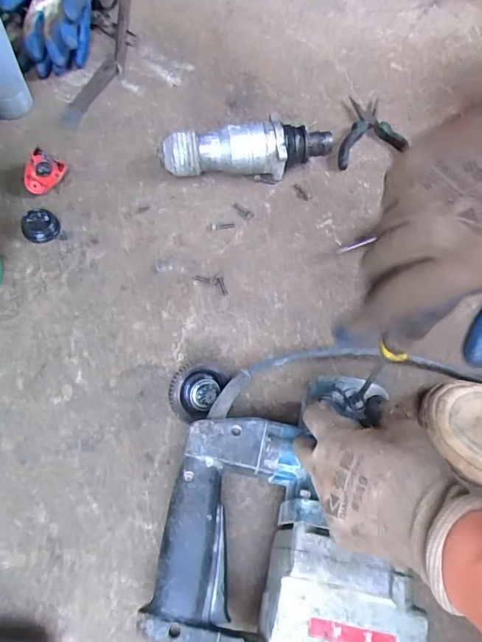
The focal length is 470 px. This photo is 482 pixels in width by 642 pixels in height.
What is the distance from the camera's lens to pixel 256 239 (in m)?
0.58

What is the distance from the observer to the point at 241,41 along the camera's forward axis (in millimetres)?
763

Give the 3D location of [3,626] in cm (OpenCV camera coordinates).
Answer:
(-19.7, 25.3, 38.6)

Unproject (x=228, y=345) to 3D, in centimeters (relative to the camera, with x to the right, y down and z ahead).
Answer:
(-1.3, 2.7, 51.3)

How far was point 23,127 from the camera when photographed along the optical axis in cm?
64.7

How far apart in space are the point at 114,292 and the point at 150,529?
254 millimetres

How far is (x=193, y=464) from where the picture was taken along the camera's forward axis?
0.40m

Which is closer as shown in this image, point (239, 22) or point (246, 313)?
point (246, 313)

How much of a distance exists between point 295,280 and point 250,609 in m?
0.34

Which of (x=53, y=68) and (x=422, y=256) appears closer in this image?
(x=422, y=256)

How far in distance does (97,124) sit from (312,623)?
0.64 metres

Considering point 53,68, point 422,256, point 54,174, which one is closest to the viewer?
point 422,256

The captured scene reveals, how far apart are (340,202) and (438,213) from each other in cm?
41.6

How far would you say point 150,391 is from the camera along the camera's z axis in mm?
488

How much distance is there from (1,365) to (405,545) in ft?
1.34

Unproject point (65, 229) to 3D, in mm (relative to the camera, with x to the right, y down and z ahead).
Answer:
(-213, -112, 569)

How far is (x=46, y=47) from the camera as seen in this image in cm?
68.4

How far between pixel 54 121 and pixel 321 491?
1.991 ft

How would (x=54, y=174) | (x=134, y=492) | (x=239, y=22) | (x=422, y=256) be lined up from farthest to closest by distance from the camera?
(x=239, y=22)
(x=54, y=174)
(x=134, y=492)
(x=422, y=256)

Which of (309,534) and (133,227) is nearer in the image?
(309,534)

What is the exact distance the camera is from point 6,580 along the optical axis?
0.40 meters

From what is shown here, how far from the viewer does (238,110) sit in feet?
2.24

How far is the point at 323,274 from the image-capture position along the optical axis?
57.0 cm
